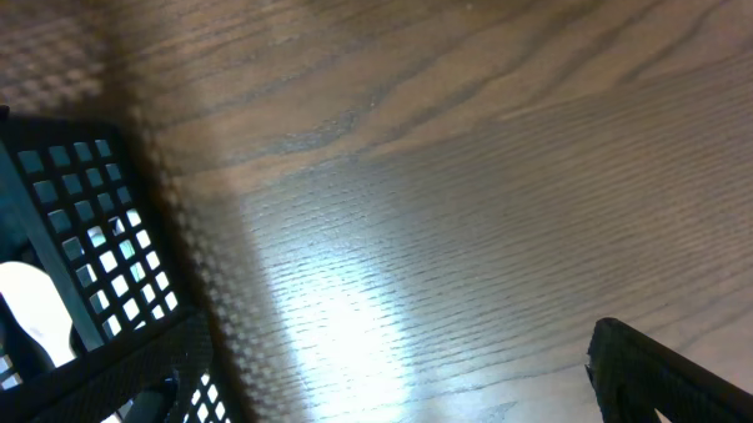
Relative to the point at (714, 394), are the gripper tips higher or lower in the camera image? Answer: higher
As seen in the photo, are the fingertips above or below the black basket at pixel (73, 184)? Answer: below
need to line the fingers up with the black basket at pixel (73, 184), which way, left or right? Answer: left
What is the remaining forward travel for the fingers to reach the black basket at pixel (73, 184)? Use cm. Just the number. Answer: 8.4
